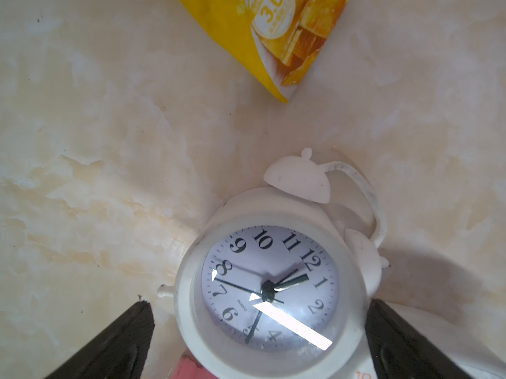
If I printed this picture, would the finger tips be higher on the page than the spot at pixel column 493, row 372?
Yes.
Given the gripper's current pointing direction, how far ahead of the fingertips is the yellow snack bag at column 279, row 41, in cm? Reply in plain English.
The remaining forward travel before the fingers are even with the yellow snack bag at column 279, row 41 is 5cm.
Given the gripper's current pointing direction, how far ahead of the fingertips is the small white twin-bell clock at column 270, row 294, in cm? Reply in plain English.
The remaining forward travel before the fingers are even with the small white twin-bell clock at column 270, row 294 is 1cm.
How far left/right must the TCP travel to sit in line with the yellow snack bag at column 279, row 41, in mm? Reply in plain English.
The side-to-side move that centers the gripper on the yellow snack bag at column 279, row 41 is 10mm right.
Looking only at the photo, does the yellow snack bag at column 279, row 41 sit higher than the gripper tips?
Yes.
